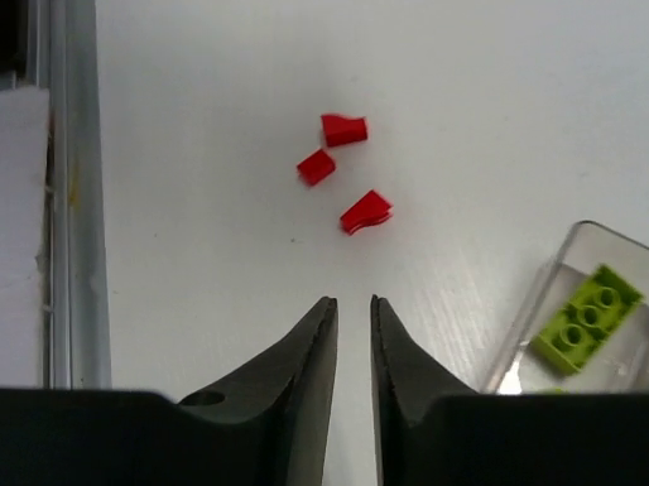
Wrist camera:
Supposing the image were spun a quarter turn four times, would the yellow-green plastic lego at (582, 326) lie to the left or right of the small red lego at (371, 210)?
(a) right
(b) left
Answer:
a
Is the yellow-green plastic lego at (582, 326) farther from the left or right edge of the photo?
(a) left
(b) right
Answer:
a
